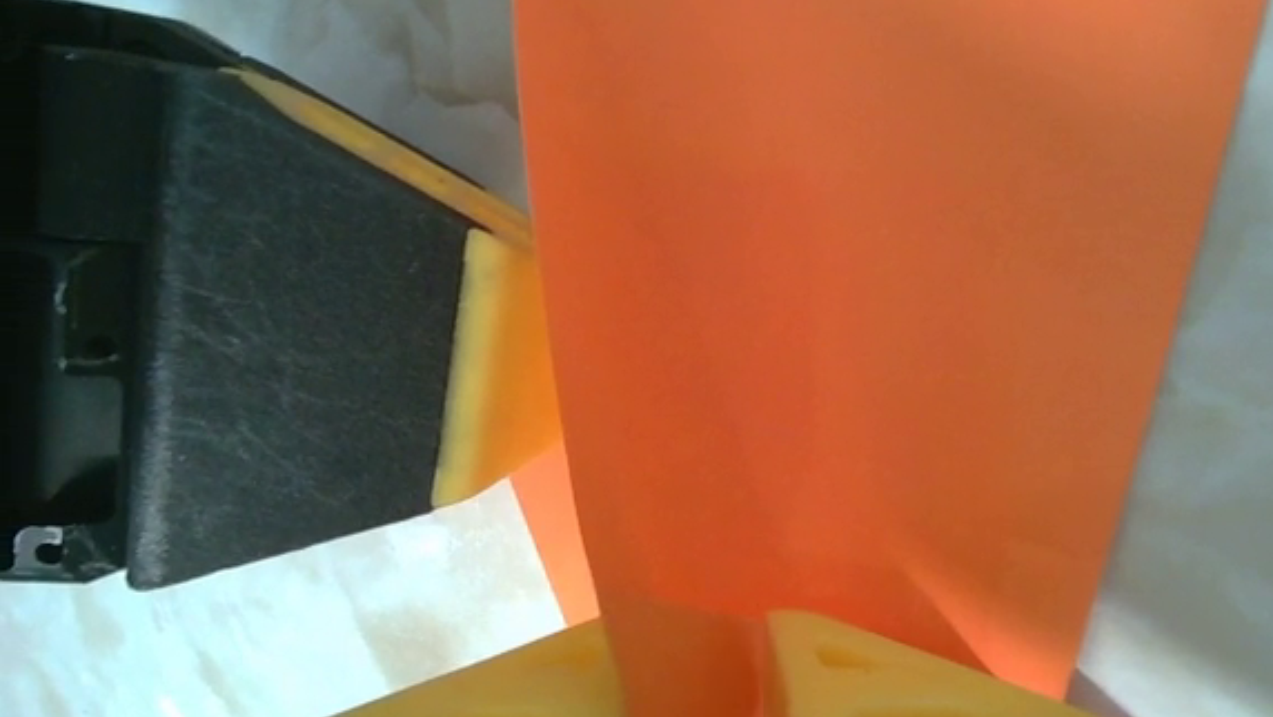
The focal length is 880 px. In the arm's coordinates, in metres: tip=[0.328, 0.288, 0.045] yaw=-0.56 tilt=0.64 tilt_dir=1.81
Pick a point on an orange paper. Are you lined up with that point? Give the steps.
Orange paper: at (875, 134)
Spot straight below the gripper: (806, 579)
Gap right in the picture ≈ 0.009 m
Gap up in the picture ≈ 0.059 m
Picture right, in the arm's axes = (cos(yaw), sin(yaw)) = (cos(-0.56), sin(-0.56)) = (0.847, -0.531)
Picture up, in the arm's axes = (-sin(yaw), cos(yaw)) = (0.531, 0.847)
Move = gap right * picture right + gap up * picture up = 0.009 * (0.847, -0.531) + 0.059 * (0.531, 0.847) = (0.039, 0.045) m
Target = tip + move = (0.328, 0.288) + (0.039, 0.045) = (0.367, 0.333) m
Length of the move = sqrt(0.039^2 + 0.045^2) = 0.060 m
Lined up (within 0.02 m)? 0.060 >= 0.02, so no
